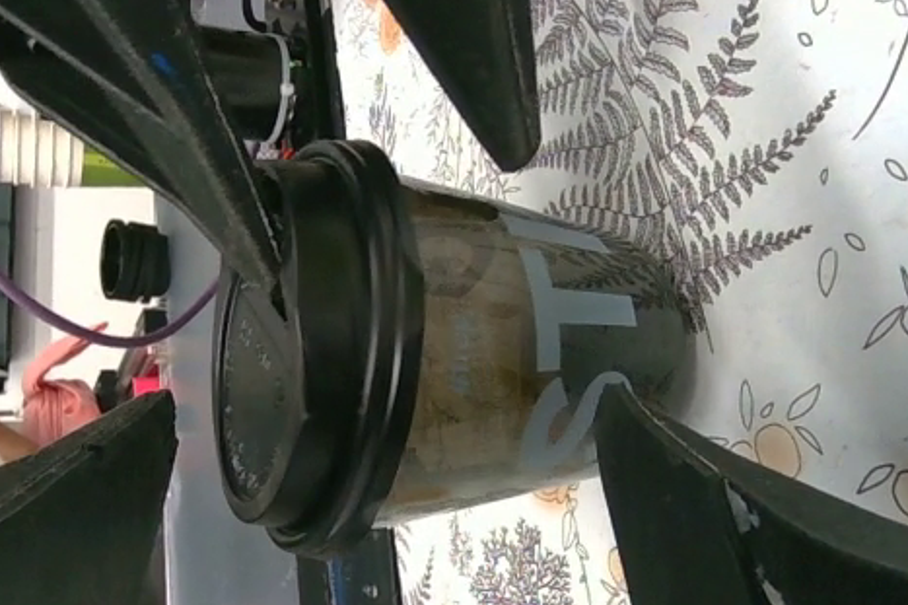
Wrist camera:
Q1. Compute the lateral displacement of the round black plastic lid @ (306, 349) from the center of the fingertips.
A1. left: 0.5 inches

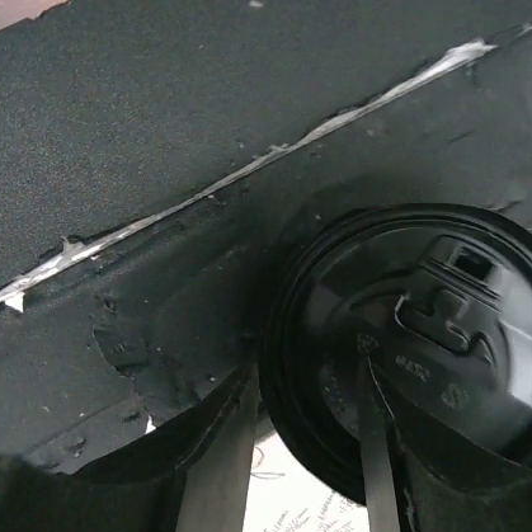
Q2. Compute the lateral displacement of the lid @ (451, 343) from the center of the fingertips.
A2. right: 1.7 inches

